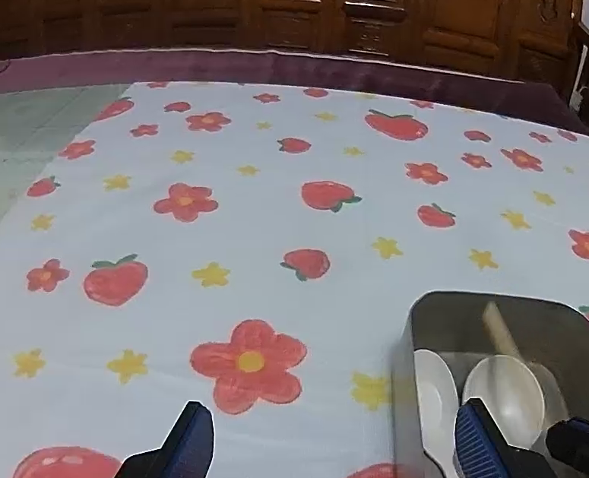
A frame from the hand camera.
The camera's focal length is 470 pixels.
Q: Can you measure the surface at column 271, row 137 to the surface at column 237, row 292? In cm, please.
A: 24.6 cm
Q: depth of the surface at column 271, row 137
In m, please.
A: 0.517 m
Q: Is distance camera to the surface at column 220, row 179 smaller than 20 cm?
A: no
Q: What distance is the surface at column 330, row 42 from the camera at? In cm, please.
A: 119.6 cm
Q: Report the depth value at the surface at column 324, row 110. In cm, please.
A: 58.7 cm
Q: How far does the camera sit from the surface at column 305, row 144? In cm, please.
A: 50.8 cm
